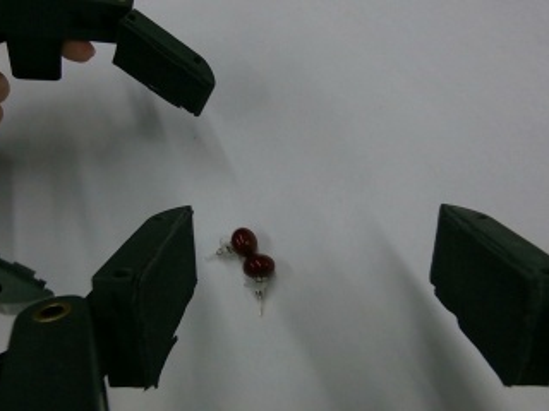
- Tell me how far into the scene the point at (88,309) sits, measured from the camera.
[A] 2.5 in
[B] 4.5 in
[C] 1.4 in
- [A] 2.5 in
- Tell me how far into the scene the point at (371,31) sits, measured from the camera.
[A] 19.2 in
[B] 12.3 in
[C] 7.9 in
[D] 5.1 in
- [C] 7.9 in
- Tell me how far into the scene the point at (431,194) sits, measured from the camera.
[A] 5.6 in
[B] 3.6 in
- [A] 5.6 in
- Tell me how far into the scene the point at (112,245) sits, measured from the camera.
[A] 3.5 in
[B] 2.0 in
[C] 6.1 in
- [C] 6.1 in
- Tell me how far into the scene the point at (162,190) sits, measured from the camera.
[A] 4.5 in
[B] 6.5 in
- [B] 6.5 in
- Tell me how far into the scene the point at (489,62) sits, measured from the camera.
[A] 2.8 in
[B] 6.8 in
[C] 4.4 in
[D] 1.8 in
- [B] 6.8 in
